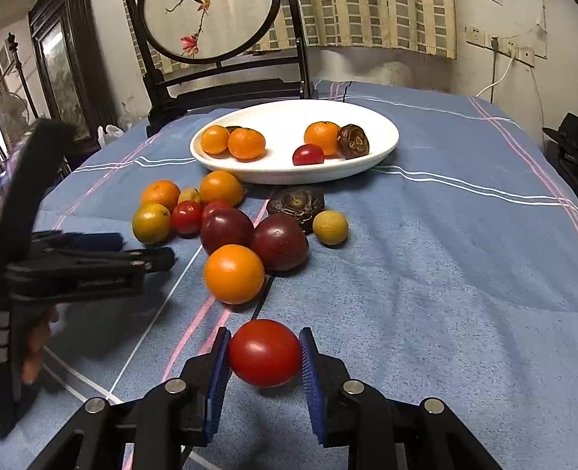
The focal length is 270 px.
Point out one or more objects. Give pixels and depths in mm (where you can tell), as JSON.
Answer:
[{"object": "white dish", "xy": [378, 151]}, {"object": "small red tomato", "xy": [264, 353], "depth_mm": 100}, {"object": "blue cloth", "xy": [440, 275], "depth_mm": 166}]

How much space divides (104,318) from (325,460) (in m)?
0.185

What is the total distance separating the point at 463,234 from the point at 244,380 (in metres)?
0.200

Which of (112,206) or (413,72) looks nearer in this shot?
(112,206)

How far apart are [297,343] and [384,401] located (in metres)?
0.050

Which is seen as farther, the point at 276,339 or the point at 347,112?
the point at 347,112

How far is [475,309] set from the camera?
13.9 cm

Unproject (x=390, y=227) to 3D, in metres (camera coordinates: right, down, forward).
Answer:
(0.081, -0.007, 0.208)

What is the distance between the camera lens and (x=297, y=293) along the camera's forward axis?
0.173 m

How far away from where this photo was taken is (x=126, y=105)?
1355 mm

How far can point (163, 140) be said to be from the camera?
1.471ft

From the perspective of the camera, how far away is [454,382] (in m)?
0.112

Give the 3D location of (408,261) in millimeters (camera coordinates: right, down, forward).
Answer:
(86, 17, 180)

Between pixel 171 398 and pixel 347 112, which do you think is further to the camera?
pixel 347 112

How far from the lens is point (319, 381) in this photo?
0.263 feet

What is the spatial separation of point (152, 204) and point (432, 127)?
0.418 metres

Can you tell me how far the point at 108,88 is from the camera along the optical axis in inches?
49.10

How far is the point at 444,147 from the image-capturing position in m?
0.320
